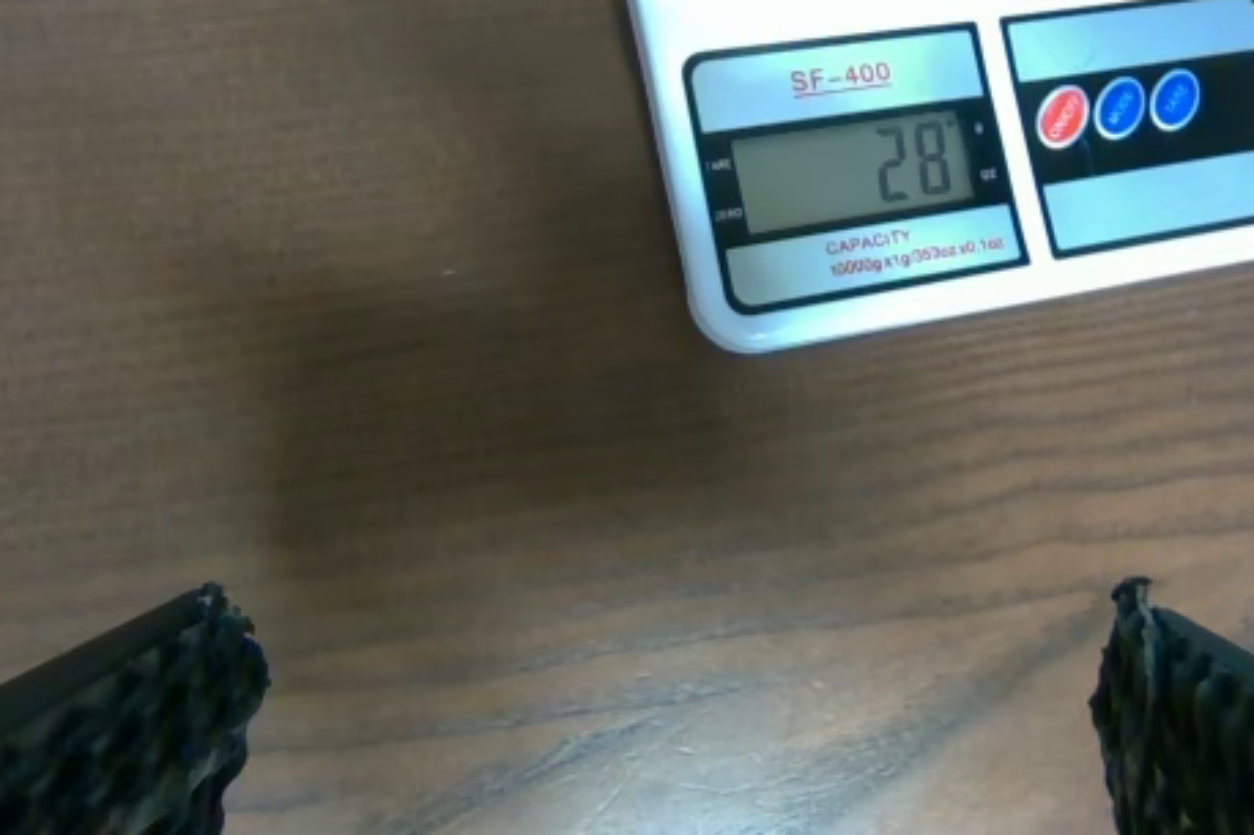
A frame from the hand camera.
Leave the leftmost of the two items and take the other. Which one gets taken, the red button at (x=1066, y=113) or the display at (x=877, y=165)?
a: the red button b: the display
a
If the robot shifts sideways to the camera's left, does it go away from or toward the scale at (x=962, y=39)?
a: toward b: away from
b
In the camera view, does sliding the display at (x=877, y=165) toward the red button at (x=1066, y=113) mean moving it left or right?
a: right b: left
a
